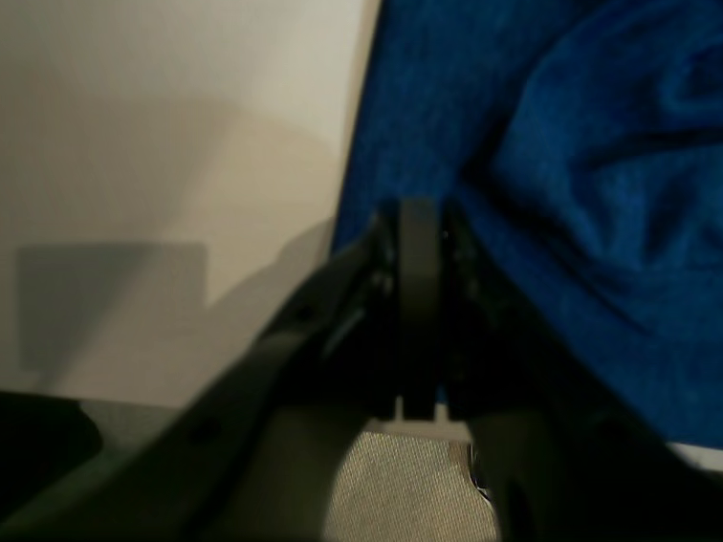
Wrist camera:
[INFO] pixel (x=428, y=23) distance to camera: 12.2 centimetres
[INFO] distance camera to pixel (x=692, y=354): 13.8 centimetres
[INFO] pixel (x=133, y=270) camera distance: 14.1 centimetres
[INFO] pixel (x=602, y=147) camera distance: 12.9 centimetres
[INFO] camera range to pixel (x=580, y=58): 12.3 centimetres
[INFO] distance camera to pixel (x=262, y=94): 12.9 centimetres
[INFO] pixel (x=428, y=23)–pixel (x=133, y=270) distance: 9.7 centimetres
